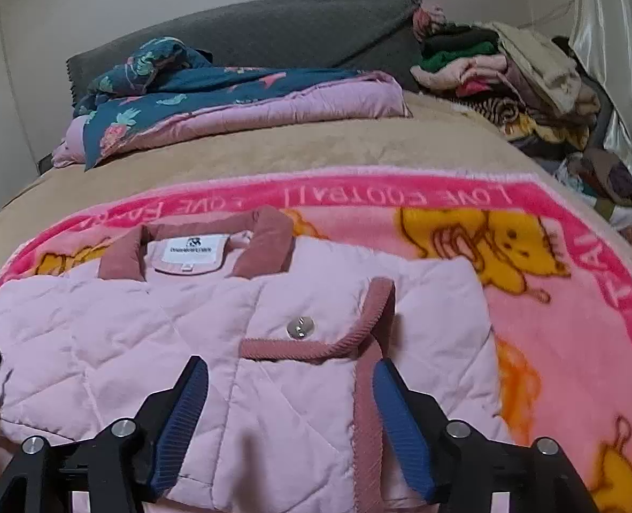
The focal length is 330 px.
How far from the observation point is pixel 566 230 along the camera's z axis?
0.360 m

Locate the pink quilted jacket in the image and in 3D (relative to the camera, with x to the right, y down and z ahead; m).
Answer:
[165, 359], at (-0.092, 0.062, 0.179)

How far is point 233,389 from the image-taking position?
0.536ft

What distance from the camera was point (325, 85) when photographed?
101.8 cm

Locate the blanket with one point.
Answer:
[614, 316]

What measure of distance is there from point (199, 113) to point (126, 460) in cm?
110.5

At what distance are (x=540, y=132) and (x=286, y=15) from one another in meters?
1.386

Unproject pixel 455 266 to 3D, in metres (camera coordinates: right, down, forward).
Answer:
(0.118, 0.007, 0.259)

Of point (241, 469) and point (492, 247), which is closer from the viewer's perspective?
point (241, 469)

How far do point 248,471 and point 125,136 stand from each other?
1170mm

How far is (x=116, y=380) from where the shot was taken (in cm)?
16.4

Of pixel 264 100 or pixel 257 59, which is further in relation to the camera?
pixel 257 59

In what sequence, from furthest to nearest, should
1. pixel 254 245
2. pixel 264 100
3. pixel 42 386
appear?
1. pixel 264 100
2. pixel 254 245
3. pixel 42 386

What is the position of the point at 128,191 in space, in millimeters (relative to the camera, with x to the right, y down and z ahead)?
(-445, -165, 686)

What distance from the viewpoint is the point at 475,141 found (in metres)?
0.759

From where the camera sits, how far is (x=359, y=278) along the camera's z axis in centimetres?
24.9

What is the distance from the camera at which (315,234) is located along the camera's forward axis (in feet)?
1.338

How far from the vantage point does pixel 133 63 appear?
1.011 metres

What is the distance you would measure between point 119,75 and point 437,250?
4.512ft
